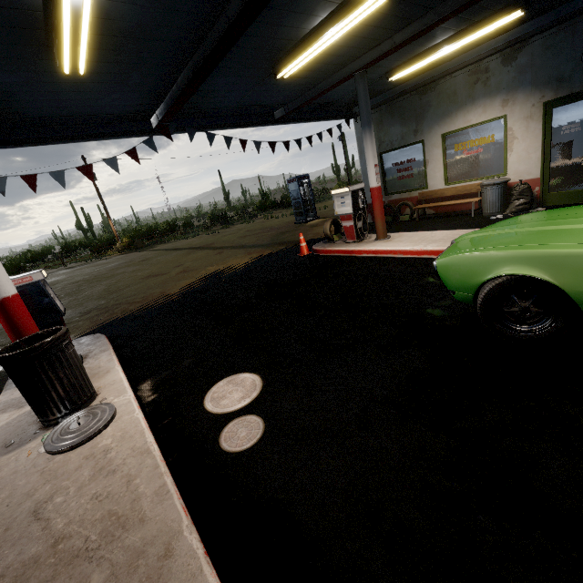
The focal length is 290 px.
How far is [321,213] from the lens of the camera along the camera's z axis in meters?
21.2

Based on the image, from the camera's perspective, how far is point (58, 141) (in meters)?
6.01

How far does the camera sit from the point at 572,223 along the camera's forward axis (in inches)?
113

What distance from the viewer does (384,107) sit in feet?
33.3

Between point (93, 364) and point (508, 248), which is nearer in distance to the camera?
point (508, 248)

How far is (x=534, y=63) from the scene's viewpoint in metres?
7.05

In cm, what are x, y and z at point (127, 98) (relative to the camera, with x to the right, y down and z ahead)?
(-314, -368, 557)

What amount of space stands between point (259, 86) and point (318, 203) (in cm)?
2770

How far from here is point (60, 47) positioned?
3520mm

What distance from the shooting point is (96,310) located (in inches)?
340

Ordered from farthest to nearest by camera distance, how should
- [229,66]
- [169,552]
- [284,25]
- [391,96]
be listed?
[391,96], [229,66], [284,25], [169,552]

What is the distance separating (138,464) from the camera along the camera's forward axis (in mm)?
2354

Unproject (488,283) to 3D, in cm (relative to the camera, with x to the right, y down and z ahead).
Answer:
(199, -8, 294)

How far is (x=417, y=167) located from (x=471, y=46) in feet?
10.8

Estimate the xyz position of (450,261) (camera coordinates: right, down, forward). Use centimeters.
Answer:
(176, -33, 324)

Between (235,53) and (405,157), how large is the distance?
7393mm

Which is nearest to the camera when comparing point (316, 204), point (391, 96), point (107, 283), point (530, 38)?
point (530, 38)

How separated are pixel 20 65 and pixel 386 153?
33.3ft

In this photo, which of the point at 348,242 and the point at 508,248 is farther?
the point at 348,242

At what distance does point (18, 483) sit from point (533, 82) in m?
11.7

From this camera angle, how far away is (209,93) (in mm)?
6277

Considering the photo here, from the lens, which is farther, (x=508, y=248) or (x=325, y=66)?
(x=325, y=66)

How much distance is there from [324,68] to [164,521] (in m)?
8.09
